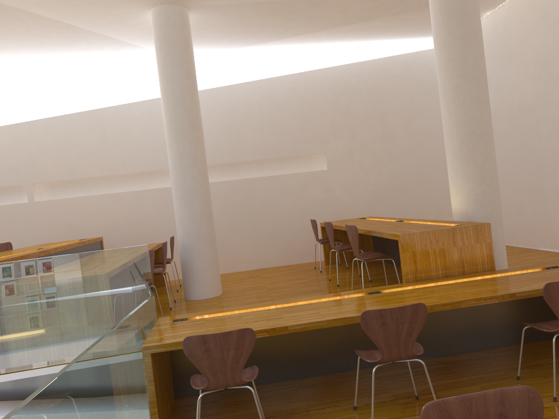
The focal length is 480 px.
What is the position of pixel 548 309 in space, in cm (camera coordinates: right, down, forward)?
(216, 80, 387)

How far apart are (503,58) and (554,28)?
99 cm

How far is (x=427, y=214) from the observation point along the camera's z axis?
762 centimetres

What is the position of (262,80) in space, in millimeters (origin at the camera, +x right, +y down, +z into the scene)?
(-260, -1954, 7326)

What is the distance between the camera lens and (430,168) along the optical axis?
7625 mm

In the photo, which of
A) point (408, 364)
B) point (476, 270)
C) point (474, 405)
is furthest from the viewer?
point (476, 270)

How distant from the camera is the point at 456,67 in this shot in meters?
4.33

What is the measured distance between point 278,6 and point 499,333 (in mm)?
4188

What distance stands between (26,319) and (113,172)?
13.0 feet

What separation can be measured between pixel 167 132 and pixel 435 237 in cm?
313

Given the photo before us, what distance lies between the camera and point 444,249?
3.83 meters

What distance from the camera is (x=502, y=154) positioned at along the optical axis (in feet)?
21.8

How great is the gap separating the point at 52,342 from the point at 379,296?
7.66ft

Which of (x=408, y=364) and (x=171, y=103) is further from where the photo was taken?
(x=171, y=103)

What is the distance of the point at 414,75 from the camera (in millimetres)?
7596

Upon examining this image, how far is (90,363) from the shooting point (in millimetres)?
2212

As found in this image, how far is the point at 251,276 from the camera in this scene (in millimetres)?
6606

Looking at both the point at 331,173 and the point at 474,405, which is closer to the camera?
the point at 474,405

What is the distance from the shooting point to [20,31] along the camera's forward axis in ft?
18.8

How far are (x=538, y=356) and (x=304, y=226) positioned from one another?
4.22 meters

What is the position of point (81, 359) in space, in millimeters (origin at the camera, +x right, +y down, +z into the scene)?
(-867, 654, 2114)

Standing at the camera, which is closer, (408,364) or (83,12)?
(408,364)

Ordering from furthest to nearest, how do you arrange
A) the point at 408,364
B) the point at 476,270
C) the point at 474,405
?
1. the point at 476,270
2. the point at 408,364
3. the point at 474,405
